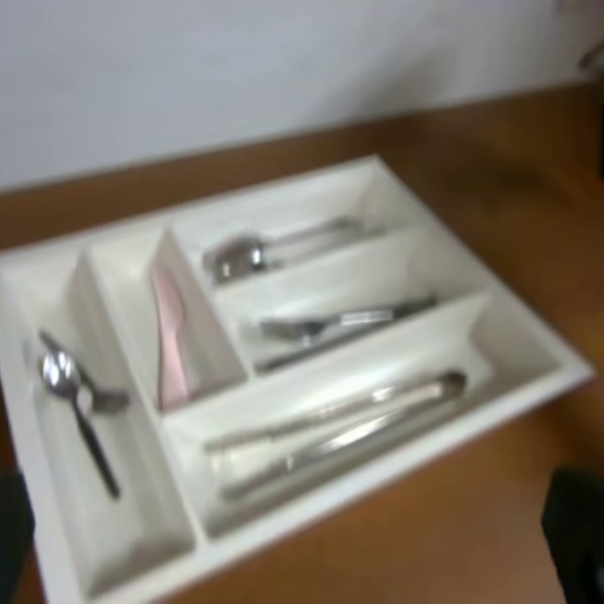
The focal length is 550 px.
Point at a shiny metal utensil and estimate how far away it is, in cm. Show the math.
Position in the image: (366, 430)
Endpoints: (229, 499), (466, 379)
Size in the image = sqrt((466 - 229)^2 + (499 - 379)^2) = 266 px
Actual size ≈ 23.1 cm
Distance from the camera = focal length * actual size / size in the image = 550 * 23.1 / 266 = 47.8 cm
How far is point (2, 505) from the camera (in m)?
0.086
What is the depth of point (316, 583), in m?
0.372
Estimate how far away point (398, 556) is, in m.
0.387
